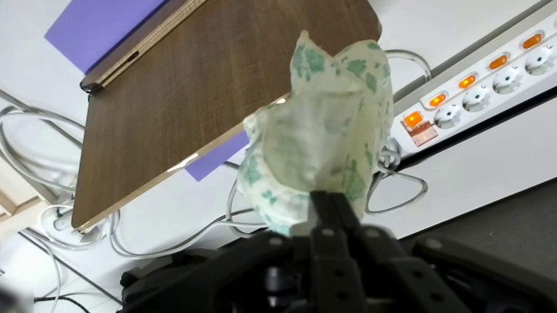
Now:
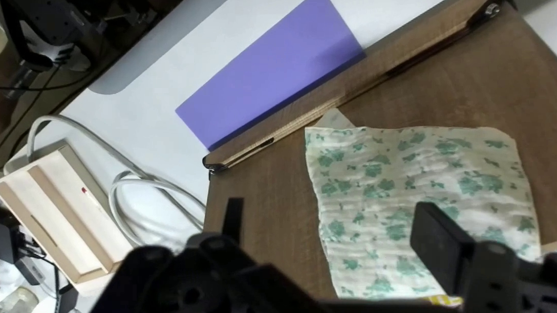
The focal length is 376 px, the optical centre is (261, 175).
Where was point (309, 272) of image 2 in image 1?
[160, 148]
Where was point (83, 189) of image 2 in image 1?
out of view
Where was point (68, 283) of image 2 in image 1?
out of view
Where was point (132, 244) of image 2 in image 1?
[32, 184]
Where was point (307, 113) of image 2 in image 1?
[163, 23]
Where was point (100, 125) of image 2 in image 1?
out of view
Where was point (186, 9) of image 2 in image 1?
out of view
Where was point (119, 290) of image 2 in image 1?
on the gripper
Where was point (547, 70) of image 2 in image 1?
out of view
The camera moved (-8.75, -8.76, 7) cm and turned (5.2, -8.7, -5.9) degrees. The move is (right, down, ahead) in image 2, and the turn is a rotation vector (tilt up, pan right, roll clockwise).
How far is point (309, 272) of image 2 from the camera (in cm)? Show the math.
Same point in image 1: (160, 148)
Lens distortion: small
Without the rotation = (160, 148) rotated by (-5.2, 8.7, 5.9) degrees = (221, 175)
Shift in y = 175 - 272 = -97 px
Pixels from centre = 175 - 175 = 0 px
Depth = (focal length · move down - pixels from centre · move ahead) / shift = (376 · (-8.76) - 0 · 7) / (-97) = (-3293.76 - 0) / (-97) = -3293.76 / (-97) = 34.0 cm
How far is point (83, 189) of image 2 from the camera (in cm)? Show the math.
Same point in image 1: out of view, so can't triangulate
Estimated depth ≈ 66.6 cm
